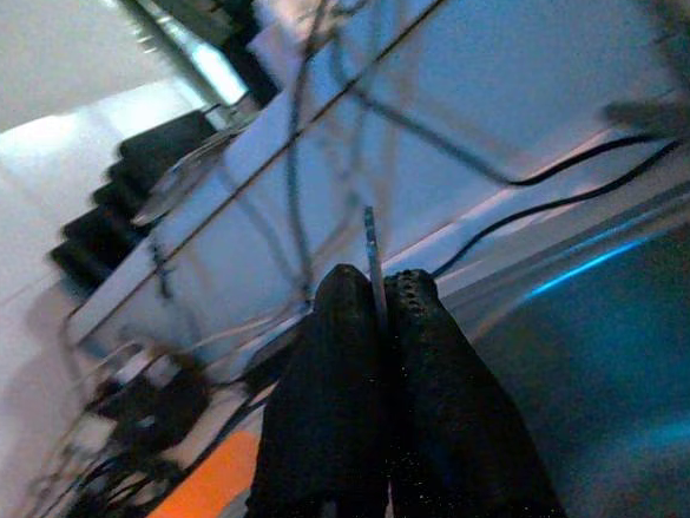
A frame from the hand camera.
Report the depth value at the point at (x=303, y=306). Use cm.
56 cm
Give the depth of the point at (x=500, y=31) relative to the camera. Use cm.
34 cm
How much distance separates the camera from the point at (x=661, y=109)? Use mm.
268 mm
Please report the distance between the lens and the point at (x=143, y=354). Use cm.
68 cm
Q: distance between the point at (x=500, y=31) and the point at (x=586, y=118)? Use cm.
9 cm
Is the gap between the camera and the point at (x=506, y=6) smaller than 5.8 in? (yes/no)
No
